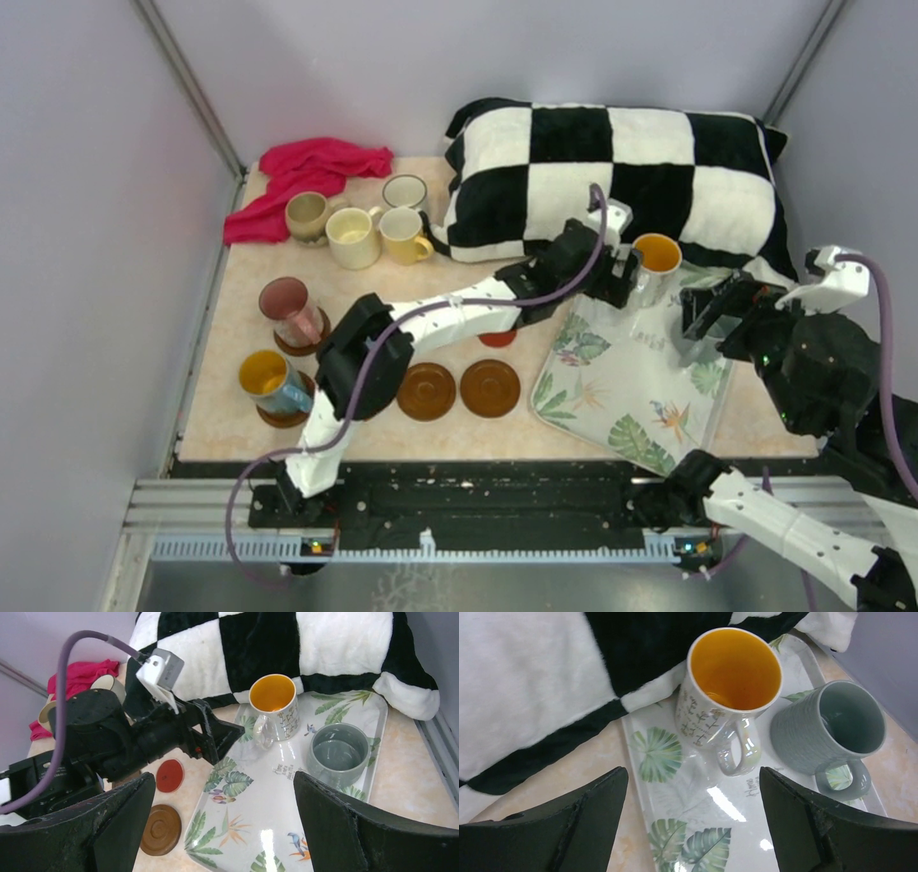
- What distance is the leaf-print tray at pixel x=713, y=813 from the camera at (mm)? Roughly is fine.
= 283
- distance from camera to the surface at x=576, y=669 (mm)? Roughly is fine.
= 182
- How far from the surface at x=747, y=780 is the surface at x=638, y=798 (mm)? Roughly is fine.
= 138
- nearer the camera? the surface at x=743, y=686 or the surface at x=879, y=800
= surface at x=743, y=686
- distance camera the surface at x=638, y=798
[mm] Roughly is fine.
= 276
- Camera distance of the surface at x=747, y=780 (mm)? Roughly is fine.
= 301
